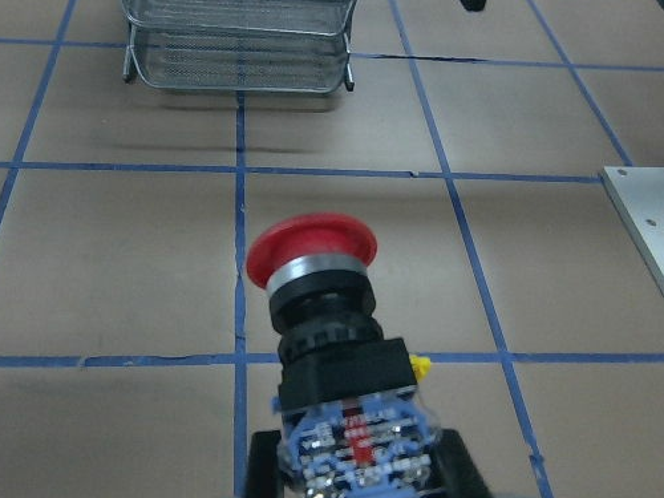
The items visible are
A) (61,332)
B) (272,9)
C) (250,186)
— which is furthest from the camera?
(272,9)

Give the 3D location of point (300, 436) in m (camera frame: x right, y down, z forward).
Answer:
(-0.007, 0.044, 0.144)

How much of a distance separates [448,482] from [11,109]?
717 millimetres

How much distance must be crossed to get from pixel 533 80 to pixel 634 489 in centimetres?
56.3

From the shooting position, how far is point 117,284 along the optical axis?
562mm

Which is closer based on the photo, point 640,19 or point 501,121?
point 501,121

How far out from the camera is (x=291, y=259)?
0.18m

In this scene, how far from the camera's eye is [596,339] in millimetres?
592

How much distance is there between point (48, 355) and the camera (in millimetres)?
508

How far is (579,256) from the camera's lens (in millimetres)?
659

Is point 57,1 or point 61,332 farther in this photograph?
point 57,1

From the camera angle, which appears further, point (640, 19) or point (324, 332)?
point (640, 19)

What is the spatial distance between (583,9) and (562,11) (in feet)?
0.14

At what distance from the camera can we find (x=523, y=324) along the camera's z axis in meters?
0.59

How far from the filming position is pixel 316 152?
0.71 metres

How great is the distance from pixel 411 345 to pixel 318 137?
0.958 feet

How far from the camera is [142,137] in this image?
2.272ft

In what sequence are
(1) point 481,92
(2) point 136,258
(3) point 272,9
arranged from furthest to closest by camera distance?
1. (1) point 481,92
2. (3) point 272,9
3. (2) point 136,258

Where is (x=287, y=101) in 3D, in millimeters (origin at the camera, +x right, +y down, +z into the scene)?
(-56, -185, 767)

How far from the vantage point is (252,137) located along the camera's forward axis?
2.348 feet

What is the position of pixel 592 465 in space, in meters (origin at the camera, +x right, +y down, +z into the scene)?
(0.212, 0.176, 0.509)

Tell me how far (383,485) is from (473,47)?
864 millimetres

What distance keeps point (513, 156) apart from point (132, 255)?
0.46m
